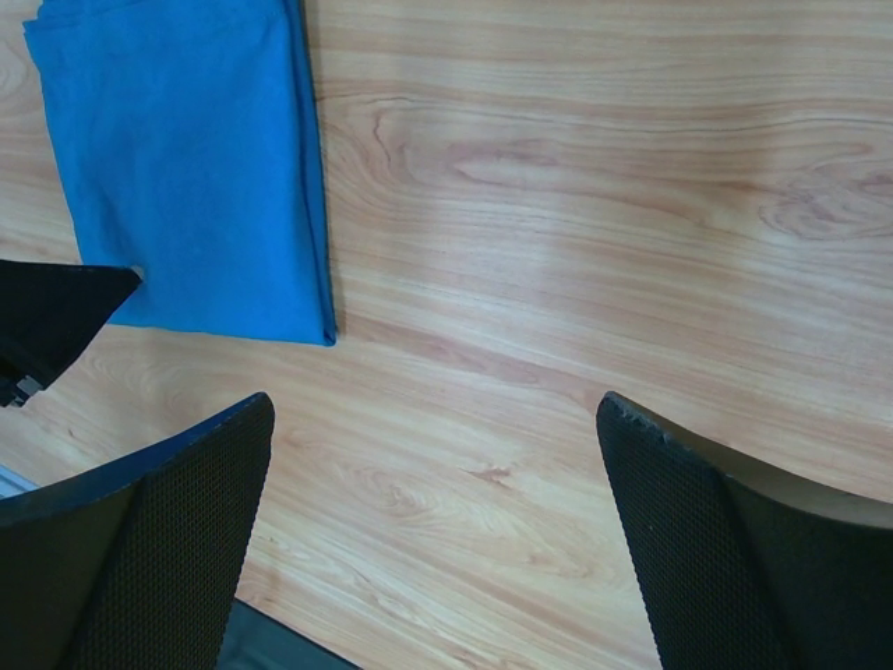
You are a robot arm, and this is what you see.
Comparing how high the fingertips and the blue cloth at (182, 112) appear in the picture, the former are lower.
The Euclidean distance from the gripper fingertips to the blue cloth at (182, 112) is 23.3 cm.
